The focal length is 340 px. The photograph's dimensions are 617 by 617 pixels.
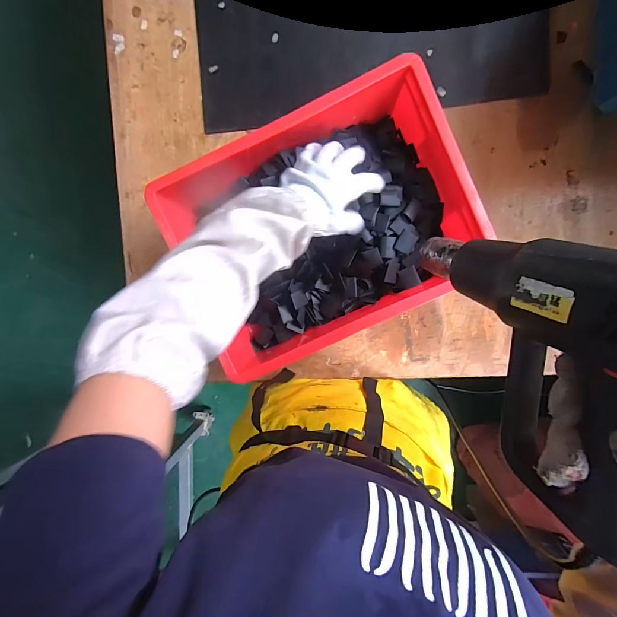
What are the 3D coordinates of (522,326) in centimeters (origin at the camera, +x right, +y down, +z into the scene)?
(15.7, 1.3, 25.0)

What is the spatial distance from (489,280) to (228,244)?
23.0cm

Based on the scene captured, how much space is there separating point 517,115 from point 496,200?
139 millimetres

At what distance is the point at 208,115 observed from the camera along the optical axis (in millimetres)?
595

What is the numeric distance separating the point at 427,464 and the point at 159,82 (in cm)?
74.2

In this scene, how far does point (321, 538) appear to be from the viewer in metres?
0.194

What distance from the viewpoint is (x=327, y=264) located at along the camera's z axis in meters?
0.549

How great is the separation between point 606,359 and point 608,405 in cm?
3.0

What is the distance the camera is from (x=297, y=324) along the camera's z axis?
1.834 feet

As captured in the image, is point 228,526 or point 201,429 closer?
point 228,526

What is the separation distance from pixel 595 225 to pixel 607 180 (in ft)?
0.251

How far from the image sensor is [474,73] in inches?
22.50

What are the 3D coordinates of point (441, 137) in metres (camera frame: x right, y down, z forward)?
(0.174, -0.223, 0.443)

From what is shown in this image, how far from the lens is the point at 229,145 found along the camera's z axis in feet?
1.495

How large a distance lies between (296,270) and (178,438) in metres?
0.894

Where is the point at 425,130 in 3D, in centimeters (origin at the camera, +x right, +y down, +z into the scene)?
(16.2, -24.5, 46.8)

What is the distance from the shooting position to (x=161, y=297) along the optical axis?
11.43 inches

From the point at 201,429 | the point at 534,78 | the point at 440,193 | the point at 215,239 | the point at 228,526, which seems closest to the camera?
the point at 228,526

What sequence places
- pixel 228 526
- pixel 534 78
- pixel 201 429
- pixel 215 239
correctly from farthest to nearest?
pixel 201 429
pixel 534 78
pixel 215 239
pixel 228 526

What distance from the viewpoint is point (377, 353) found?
614mm

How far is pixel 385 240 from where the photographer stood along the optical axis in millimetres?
515

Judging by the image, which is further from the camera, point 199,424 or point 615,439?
point 199,424

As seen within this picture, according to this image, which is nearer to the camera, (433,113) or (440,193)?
(433,113)
